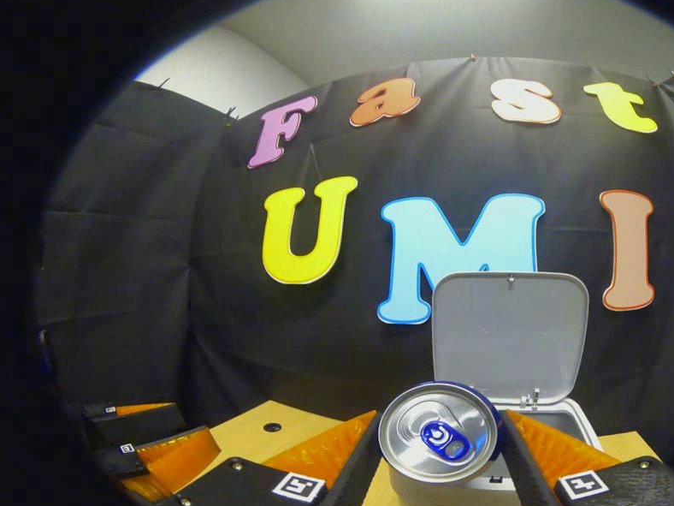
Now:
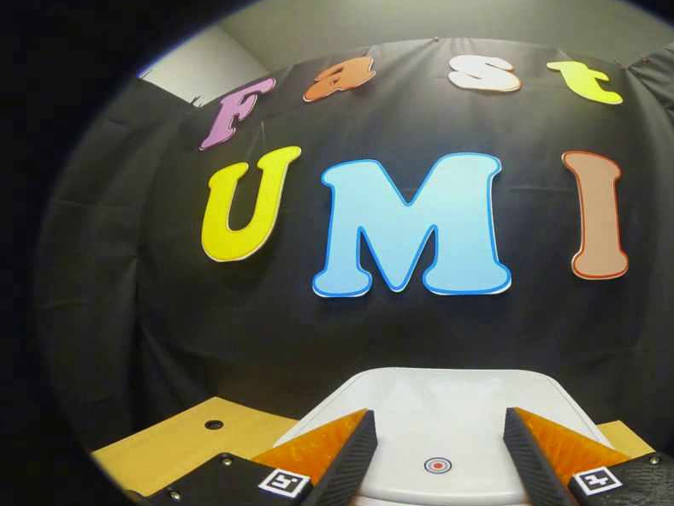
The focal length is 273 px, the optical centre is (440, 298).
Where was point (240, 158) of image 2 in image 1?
[294, 182]
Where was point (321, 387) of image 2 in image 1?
[378, 396]
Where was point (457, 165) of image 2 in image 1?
[505, 207]
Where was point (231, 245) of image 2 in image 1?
[295, 269]
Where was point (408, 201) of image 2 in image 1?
[462, 241]
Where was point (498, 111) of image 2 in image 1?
[540, 146]
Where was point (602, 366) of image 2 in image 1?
[624, 384]
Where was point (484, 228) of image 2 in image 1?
[529, 267]
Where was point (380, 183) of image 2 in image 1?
[436, 222]
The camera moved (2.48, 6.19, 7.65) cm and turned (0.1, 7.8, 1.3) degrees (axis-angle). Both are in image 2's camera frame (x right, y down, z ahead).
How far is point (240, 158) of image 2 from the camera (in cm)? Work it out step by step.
In image 1: (294, 182)
Lens distortion: too large to triangulate
Estimated depth ~ 46.8 cm
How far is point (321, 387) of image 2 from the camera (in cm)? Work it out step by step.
In image 1: (378, 396)
Lens distortion: too large to triangulate
Estimated depth ~ 49.8 cm
